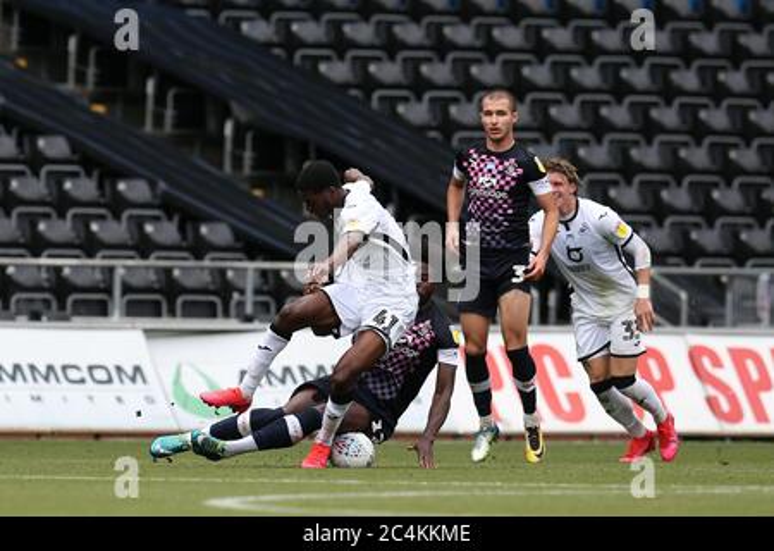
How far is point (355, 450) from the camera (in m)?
13.875
